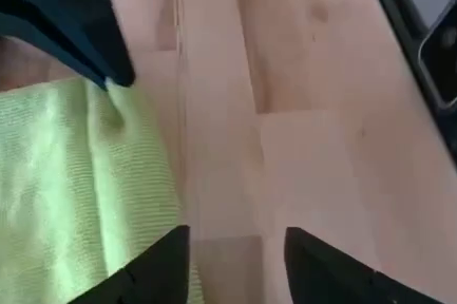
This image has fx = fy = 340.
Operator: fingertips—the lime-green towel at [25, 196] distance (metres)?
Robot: Roughly 0.126 metres.
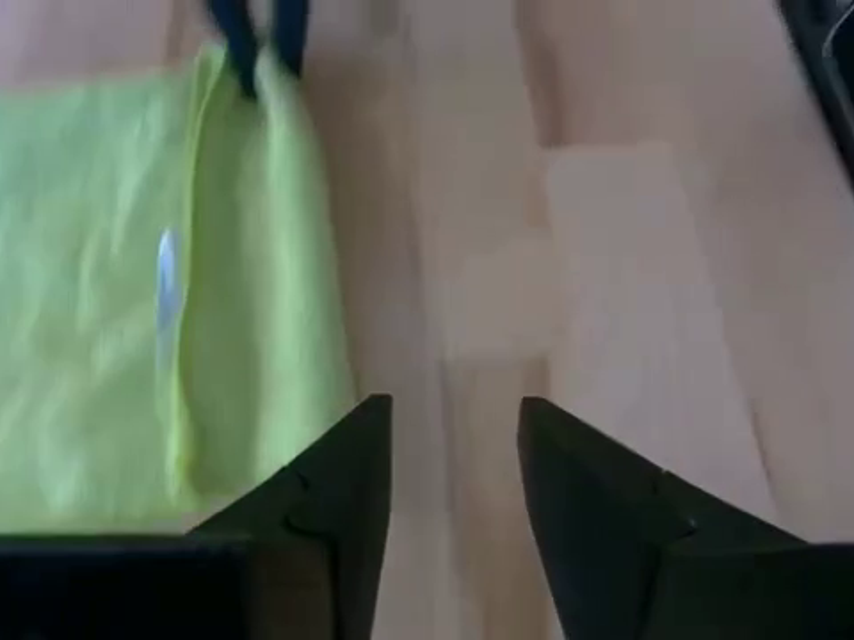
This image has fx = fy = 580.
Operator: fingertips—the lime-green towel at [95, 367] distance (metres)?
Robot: Roughly 0.118 metres.
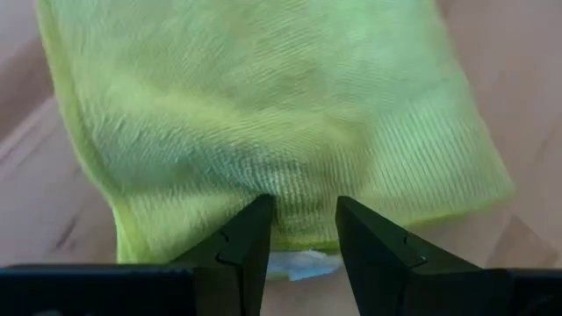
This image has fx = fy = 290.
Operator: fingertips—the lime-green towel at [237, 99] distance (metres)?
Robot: Roughly 0.051 metres.
